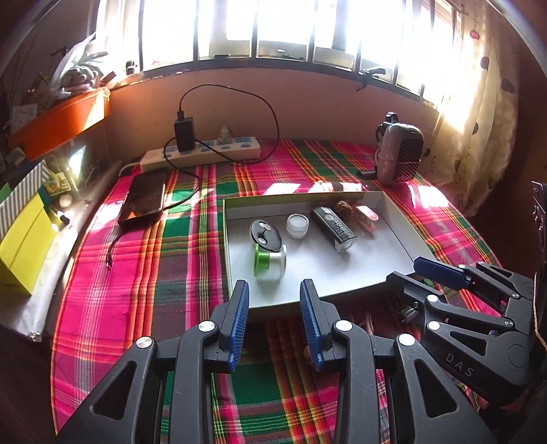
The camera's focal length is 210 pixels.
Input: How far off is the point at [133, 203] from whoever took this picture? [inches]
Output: 10.9 inches
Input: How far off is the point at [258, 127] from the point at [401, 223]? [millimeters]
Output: 407 millimeters
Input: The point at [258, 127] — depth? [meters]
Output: 0.490 meters
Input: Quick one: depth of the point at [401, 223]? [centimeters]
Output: 26.1 centimeters
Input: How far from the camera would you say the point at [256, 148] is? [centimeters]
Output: 40.5 centimeters
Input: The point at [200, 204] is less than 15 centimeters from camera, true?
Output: no
